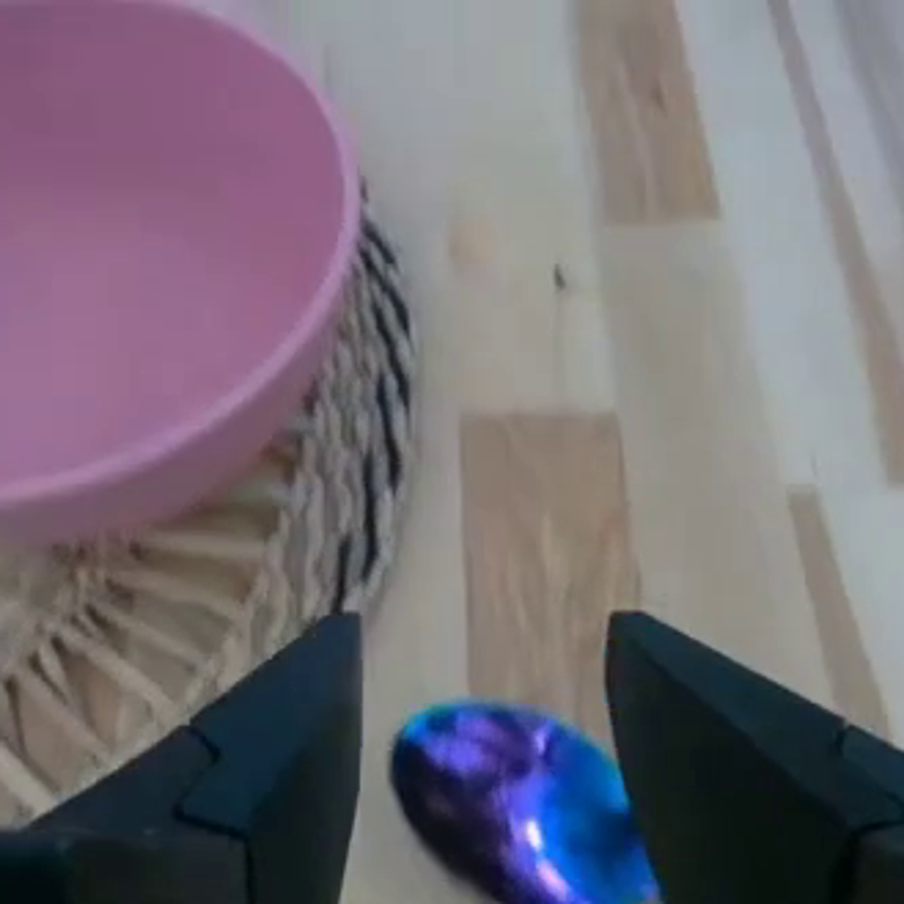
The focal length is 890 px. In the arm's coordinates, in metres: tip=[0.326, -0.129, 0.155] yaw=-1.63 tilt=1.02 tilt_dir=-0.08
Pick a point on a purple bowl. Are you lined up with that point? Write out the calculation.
Purple bowl: pixel (523, 811)
Spot straight below the gripper: (446, 881)
Error right in the image ≈ 0.015 m
Error up in the image ≈ 0.012 m
Image right, in the arm's axes = (cos(yaw), sin(yaw)) = (cos(-1.63), sin(-1.63)) = (-0.059, -0.998)
Image up, in the arm's axes = (-sin(yaw), cos(yaw)) = (0.998, -0.059)
Move = error right * image right + error up * image up = 0.015 * (-0.059, -0.998) + 0.012 * (0.998, -0.059) = (0.011, -0.016) m
Goal = tip + move = (0.326, -0.129) + (0.011, -0.016) = (0.337, -0.145) m
Length of the move = sqrt(0.011^2 + (-0.016)^2) = 0.019 m
Lined up (within 0.02 m)? 0.019 < 0.02, so yes
